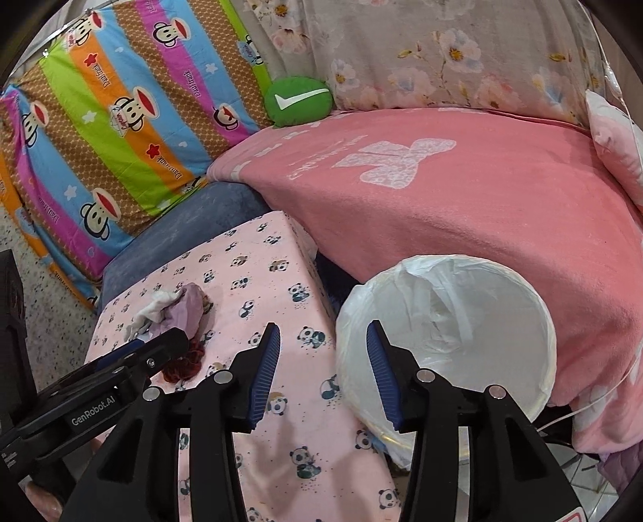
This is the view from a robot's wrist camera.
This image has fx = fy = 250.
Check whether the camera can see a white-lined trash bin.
yes
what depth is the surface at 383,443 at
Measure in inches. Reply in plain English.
About 6.7 in from the camera.
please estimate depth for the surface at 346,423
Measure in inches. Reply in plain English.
Roughly 8.0 in from the viewpoint.
